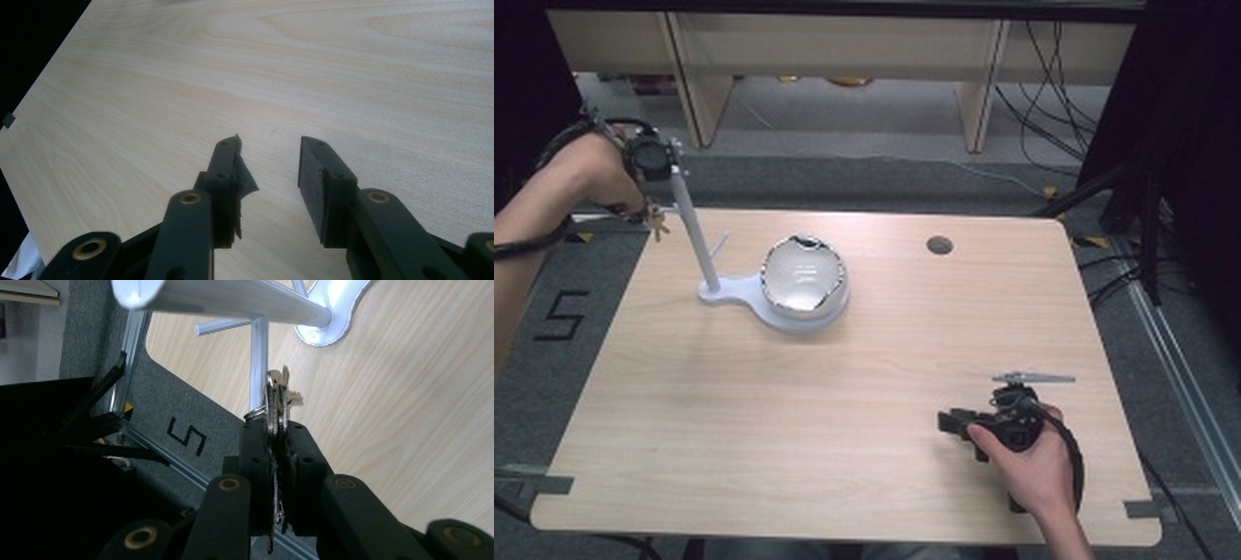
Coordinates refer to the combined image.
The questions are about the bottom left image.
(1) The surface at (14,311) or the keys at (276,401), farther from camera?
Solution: surface at (14,311)
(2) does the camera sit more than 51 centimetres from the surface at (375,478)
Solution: No.
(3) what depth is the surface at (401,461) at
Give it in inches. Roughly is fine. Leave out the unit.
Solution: 12
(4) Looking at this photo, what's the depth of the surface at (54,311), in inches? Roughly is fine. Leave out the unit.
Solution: 54
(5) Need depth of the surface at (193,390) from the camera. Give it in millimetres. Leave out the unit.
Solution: 1153
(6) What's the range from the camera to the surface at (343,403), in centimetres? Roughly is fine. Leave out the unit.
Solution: 30
